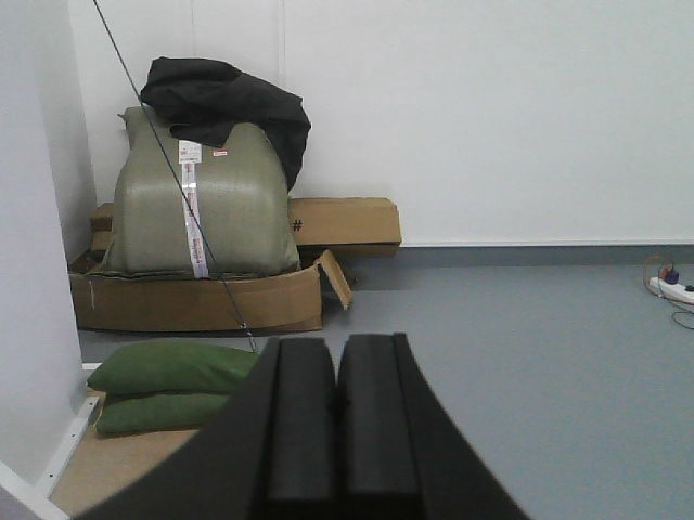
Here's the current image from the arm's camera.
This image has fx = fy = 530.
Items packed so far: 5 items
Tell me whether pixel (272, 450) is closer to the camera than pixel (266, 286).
Yes.
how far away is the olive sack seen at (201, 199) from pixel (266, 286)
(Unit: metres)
0.36
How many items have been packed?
5 items
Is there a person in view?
No
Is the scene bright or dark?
Fairly bright
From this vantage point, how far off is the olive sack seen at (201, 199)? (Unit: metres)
1.77
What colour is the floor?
Grey
